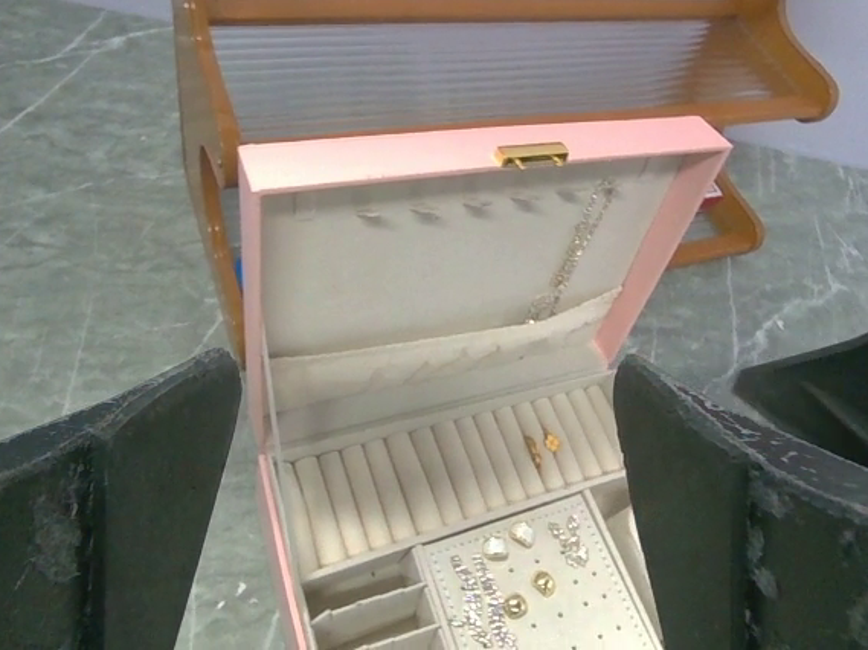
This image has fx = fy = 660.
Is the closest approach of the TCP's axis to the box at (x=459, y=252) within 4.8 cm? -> No
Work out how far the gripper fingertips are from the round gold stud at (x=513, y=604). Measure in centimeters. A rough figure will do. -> 24 cm
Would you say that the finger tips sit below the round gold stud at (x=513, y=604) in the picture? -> No
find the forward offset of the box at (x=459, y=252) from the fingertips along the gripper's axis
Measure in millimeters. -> 137 mm
